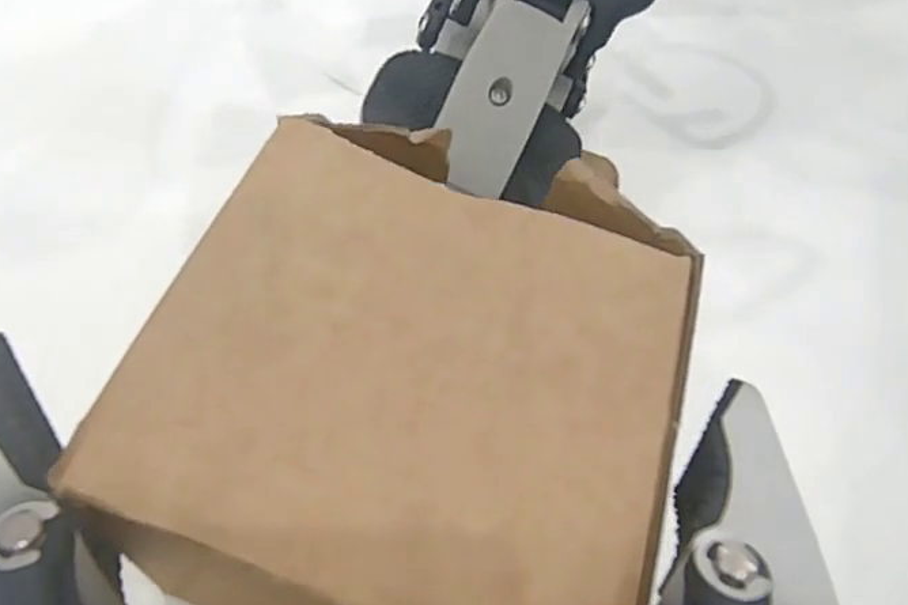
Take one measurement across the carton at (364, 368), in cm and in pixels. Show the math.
True size ≈ 8.0 cm
Edge pixels: (167, 290), (668, 490)
Apparent size = √((668 − 167)² + (490 − 290)²) = 539 px
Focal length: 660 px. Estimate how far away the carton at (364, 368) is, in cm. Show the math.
Depth = focal length × true size ÷ apparent size = 660 × 8.0 ÷ 539 = 9.8 cm
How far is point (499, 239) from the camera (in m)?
0.110
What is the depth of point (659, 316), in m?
0.107
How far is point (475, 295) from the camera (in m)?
0.103
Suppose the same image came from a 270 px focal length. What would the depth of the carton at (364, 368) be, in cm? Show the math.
Depth = focal length × true size ÷ apparent size = 270 × 8.0 ÷ 539 = 4.0 cm
